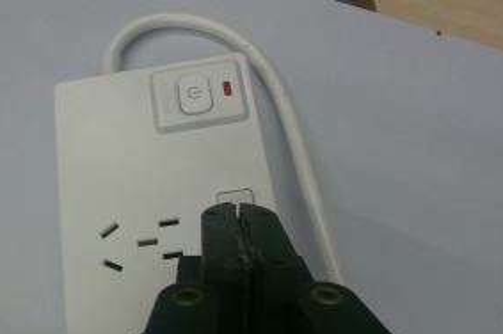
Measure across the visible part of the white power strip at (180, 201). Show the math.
Real size: about 8.3 cm
Edges: (61, 221), (270, 187)
Apparent size = sqrt((270 - 61)^2 + (221 - 187)^2) = 212 px
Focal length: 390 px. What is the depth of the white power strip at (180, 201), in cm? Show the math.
Distance = focal length * real size / apparent size = 390 * 8.3 / 212 = 15.3 cm
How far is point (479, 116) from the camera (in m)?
0.17
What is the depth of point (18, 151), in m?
0.19
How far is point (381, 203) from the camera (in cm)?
16.8
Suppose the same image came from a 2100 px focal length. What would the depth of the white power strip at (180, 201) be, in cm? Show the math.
Distance = focal length * real size / apparent size = 2100 * 8.3 / 212 = 82.2 cm
